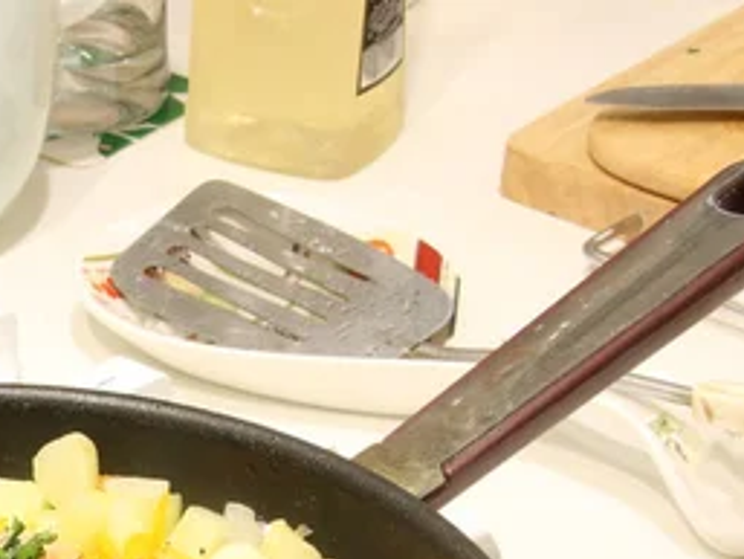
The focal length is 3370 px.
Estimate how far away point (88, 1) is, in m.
1.138
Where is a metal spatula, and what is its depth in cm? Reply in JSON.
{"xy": [276, 279], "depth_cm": 104.6}
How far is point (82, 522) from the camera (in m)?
0.826
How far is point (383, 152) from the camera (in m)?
1.180
